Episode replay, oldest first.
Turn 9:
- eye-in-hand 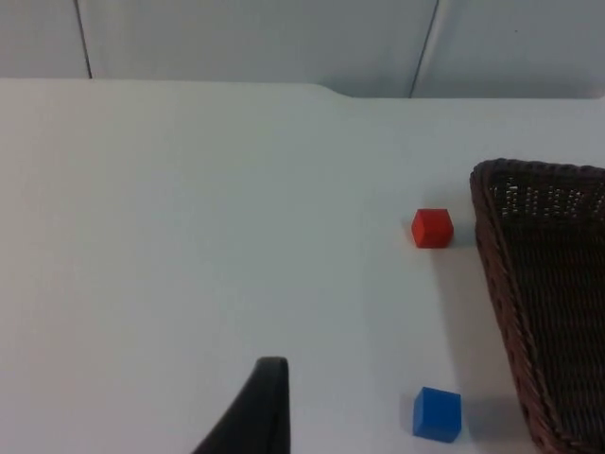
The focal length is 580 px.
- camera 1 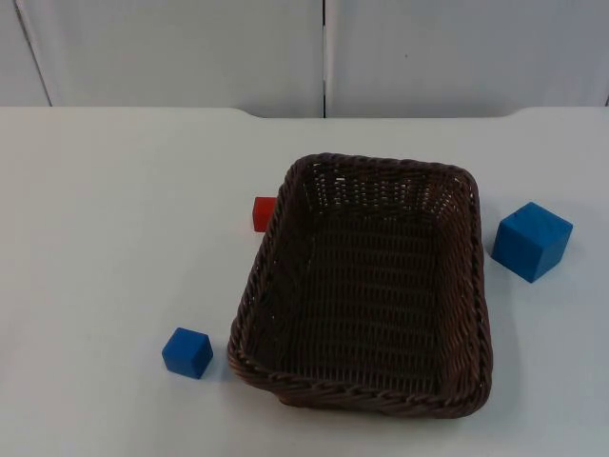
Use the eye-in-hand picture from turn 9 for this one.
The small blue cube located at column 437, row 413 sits forty-two centimetres from the camera.
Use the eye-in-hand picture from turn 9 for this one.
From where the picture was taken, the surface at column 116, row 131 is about sixty-two centimetres away.
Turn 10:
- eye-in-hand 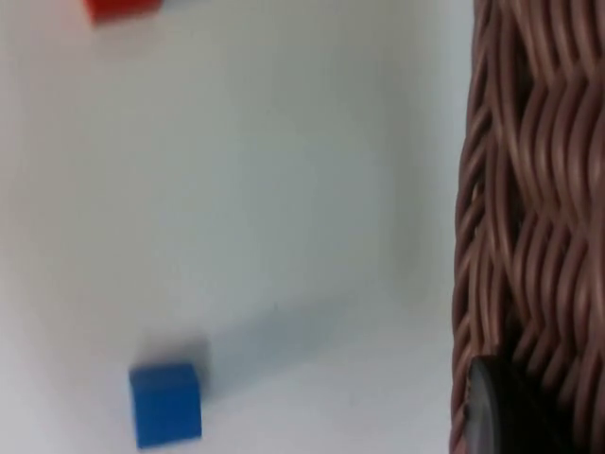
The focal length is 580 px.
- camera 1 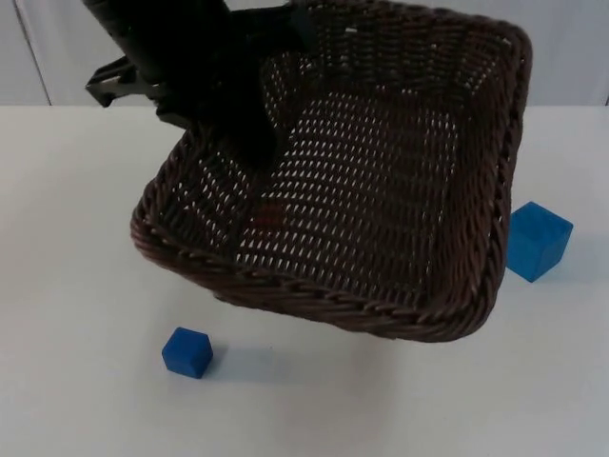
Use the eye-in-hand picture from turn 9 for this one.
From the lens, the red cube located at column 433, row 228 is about fifty-four centimetres away.
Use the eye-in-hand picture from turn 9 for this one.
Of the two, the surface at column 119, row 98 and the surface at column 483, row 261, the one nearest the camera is the surface at column 483, row 261.
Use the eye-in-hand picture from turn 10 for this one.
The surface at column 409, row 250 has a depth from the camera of thirty-three centimetres.
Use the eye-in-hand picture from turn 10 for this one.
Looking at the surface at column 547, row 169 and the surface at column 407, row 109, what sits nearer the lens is the surface at column 547, row 169.
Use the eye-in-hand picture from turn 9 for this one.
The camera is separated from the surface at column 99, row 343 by forty-six centimetres.
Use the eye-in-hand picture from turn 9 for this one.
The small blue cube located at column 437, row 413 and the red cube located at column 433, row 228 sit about eighteen centimetres from each other.
